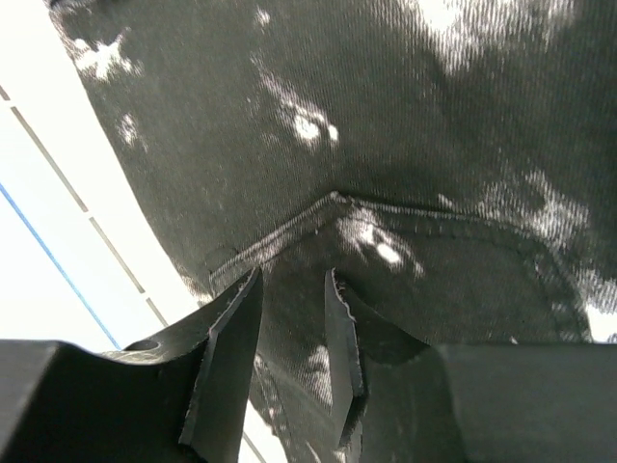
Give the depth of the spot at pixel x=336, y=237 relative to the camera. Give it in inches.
Approximately 5.1 inches.

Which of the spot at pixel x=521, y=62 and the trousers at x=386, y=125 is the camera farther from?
I think the trousers at x=386, y=125.

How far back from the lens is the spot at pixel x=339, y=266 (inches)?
It's about 5.3 inches away.

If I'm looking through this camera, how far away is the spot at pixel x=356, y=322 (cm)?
Maybe 9.3 centimeters.

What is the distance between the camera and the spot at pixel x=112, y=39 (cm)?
About 15.1 centimeters.

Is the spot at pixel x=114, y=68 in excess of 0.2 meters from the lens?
No

